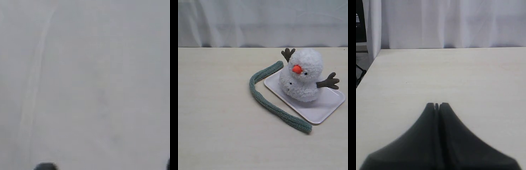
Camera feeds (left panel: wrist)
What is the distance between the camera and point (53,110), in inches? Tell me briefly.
Around 26.5 inches.

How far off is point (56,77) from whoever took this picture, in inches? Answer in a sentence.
Point (56,77) sits about 26.8 inches away.

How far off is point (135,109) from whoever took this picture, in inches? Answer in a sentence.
Its depth is about 25.7 inches.

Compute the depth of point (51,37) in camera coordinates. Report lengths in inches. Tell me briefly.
Looks like 27.2 inches.

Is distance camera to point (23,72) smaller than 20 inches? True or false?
false

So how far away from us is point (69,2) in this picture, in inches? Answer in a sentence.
The camera is 27.2 inches from point (69,2).

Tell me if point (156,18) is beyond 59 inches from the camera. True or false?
false

